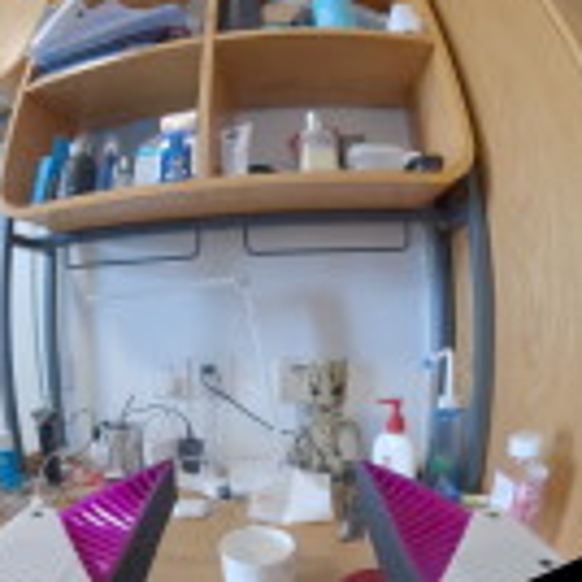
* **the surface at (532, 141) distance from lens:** 38 cm.
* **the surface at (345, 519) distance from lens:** 49 cm.
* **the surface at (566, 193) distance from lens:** 33 cm.
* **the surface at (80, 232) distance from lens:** 63 cm.
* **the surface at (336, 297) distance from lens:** 73 cm.
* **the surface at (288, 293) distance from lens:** 74 cm.
